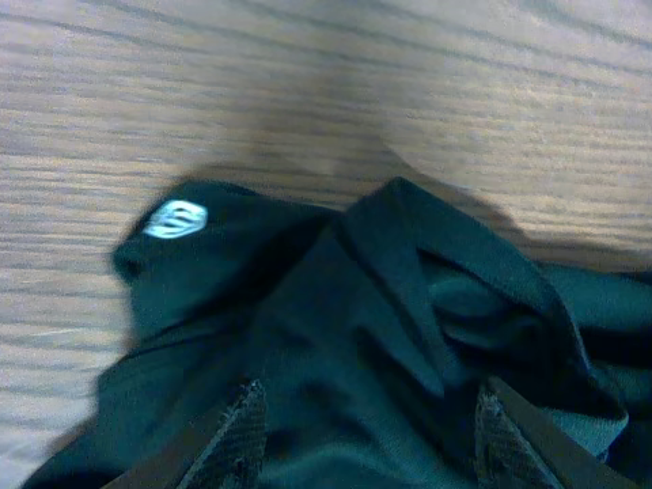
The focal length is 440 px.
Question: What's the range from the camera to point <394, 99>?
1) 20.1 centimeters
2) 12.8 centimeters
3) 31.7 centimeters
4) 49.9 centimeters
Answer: 1)

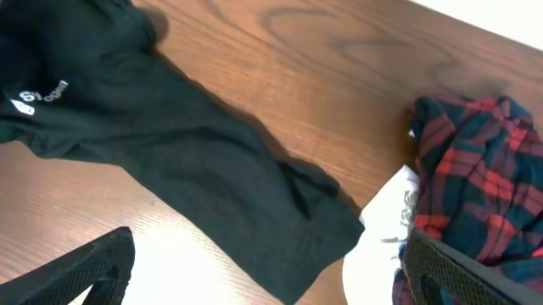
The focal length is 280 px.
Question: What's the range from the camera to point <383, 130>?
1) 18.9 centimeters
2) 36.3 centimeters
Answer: 2)

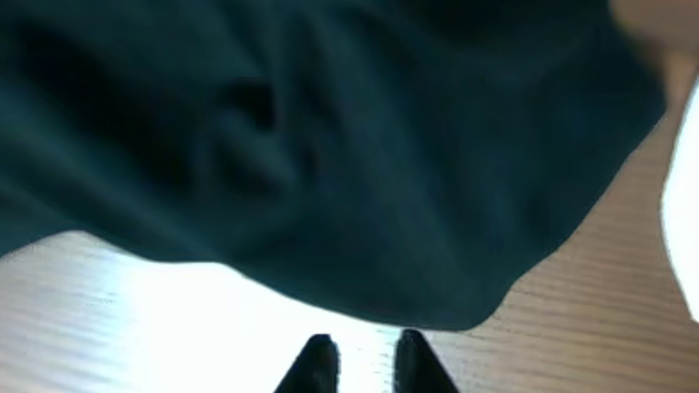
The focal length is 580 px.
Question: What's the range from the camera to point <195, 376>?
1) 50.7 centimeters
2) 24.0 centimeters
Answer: 2)

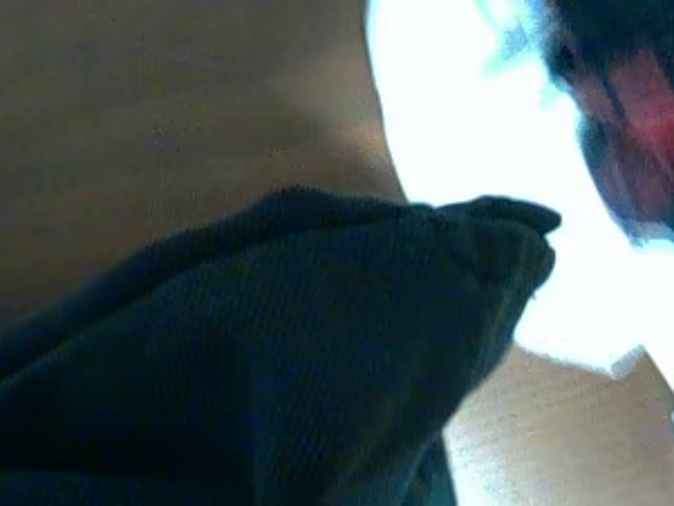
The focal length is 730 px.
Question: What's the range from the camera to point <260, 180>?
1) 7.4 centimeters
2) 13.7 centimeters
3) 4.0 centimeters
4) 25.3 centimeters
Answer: 4)

